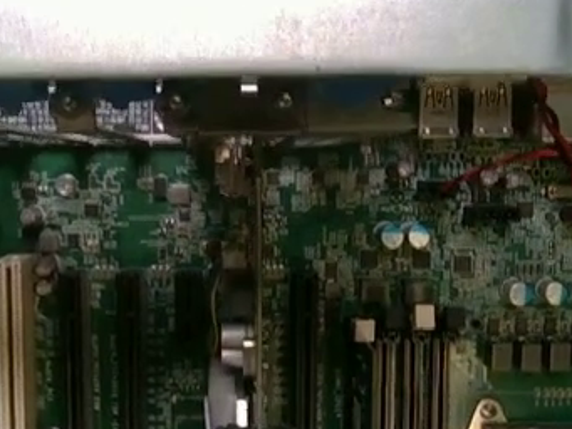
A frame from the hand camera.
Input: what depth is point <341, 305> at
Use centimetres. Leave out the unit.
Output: 24.3
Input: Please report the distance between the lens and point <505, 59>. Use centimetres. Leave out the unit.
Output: 8.7
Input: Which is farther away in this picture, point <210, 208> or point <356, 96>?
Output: point <210, 208>
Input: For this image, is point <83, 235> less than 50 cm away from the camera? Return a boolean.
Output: true
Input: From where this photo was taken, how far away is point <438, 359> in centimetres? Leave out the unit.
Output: 24.3
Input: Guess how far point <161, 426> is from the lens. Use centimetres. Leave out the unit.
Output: 24.0
